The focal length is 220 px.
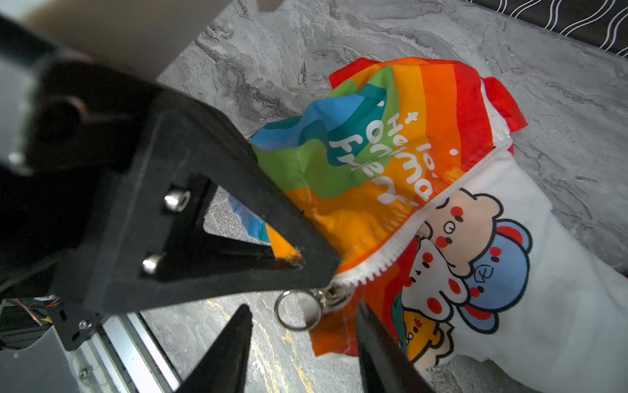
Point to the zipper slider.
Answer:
(334, 292)

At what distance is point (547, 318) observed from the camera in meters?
0.193

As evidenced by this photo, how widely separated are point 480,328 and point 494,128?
0.198 metres

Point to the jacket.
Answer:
(374, 136)

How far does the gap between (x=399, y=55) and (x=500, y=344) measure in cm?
39.3

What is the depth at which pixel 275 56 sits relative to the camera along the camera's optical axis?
41.3 cm

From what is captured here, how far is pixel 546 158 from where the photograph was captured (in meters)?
0.291

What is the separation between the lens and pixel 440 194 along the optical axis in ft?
0.691

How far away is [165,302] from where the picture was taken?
0.071 meters

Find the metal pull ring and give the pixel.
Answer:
[297,309]

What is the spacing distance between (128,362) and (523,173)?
499 mm

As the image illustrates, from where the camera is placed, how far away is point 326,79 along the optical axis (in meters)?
0.380

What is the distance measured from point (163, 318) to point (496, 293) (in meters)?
0.369

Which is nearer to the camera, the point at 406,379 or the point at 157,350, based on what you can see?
the point at 406,379

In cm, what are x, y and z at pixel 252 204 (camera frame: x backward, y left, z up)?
(-7.0, 1.6, -0.4)

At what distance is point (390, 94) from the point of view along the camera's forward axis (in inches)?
9.59

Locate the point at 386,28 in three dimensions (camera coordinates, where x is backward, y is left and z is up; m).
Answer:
(-0.404, -0.155, 0.280)

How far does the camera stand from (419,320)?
0.737 feet

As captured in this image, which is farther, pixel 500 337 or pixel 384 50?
pixel 384 50

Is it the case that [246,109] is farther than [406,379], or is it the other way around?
[246,109]
